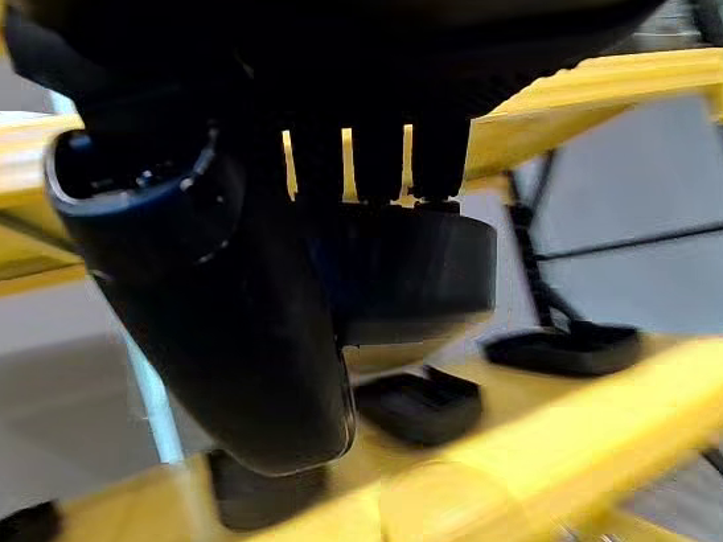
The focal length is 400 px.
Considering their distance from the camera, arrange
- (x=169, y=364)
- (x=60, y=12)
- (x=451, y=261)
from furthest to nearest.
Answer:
(x=451, y=261)
(x=169, y=364)
(x=60, y=12)

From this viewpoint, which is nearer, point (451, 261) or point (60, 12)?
point (60, 12)

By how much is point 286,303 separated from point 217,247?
1.5cm

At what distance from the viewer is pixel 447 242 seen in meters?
0.096

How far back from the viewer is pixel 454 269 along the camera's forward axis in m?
0.096

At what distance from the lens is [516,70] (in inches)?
2.42

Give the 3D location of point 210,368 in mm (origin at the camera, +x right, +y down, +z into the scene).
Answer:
(-24, 16, 63)

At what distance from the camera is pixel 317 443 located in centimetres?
8.0

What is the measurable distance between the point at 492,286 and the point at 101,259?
90mm

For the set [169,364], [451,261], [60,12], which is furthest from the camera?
[451,261]

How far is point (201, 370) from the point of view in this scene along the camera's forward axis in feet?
0.208

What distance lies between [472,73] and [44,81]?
0.197 ft

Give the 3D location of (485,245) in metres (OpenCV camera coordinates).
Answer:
(0.032, -0.007, 0.106)

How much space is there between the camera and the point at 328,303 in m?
0.078

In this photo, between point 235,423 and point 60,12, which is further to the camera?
point 235,423

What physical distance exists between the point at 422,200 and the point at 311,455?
0.080m

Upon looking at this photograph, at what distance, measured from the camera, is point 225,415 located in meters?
0.070

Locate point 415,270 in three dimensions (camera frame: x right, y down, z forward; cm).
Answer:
(1.2, 0.0, 9.1)

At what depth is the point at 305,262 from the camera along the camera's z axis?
68mm

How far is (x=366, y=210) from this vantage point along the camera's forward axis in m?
0.089

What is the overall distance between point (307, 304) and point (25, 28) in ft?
0.172

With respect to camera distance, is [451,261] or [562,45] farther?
[451,261]
